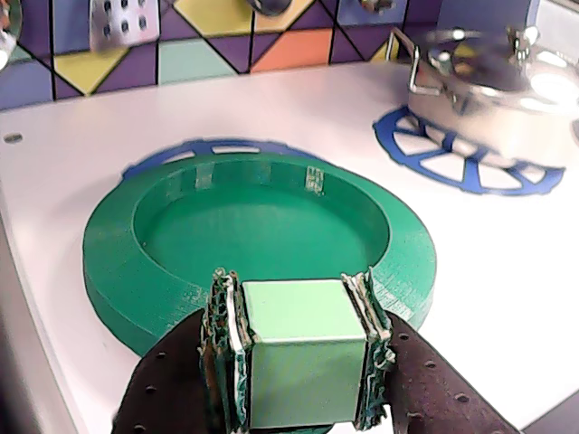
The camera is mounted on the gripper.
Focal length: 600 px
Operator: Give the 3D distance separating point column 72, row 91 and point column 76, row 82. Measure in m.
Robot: about 0.006 m
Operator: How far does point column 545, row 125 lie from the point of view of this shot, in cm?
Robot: about 28.4 cm
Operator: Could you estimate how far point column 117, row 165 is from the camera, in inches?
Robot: about 10.7 in
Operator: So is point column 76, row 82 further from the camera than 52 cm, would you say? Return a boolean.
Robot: false
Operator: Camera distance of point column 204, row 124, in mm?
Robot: about 317 mm
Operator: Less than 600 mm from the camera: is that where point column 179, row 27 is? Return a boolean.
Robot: true
